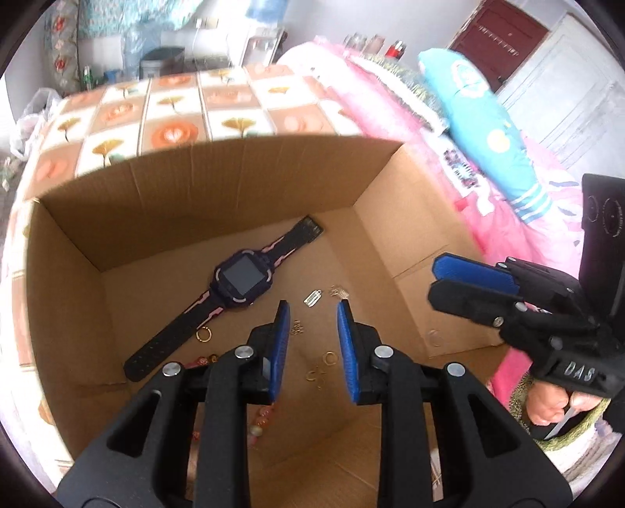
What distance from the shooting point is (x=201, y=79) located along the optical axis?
32.8 centimetres

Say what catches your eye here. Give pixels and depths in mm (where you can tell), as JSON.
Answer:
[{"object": "bead bracelet", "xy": [260, 416]}, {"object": "blue pillow", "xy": [484, 121], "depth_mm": 408}, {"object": "gold ring", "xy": [203, 335]}, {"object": "silver pendant", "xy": [313, 299], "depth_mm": 217}, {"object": "thin chain", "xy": [339, 291]}, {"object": "open cardboard box", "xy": [242, 188], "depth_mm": 168}]

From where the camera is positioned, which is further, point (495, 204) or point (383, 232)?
point (495, 204)

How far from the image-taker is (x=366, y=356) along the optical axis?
0.258 ft

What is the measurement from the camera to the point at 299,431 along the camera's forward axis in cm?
15.8

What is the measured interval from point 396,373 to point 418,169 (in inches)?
7.25

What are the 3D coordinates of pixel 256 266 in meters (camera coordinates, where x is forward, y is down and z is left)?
(0.197, 0.015, 0.049)

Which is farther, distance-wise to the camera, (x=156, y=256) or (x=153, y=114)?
(x=153, y=114)

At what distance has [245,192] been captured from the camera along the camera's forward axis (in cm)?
17.5

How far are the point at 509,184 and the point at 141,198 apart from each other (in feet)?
2.175

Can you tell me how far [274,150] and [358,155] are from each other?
8.2 cm

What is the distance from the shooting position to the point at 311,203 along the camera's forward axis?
0.237 metres

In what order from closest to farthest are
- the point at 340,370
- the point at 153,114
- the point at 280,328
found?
the point at 280,328, the point at 340,370, the point at 153,114

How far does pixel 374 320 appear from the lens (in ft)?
0.758

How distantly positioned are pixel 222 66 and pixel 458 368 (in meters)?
1.856

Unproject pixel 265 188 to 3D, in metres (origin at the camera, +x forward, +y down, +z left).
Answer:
(0.182, -0.047, 0.038)

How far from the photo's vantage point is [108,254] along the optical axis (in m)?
0.139

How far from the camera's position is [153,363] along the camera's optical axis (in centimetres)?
13.9
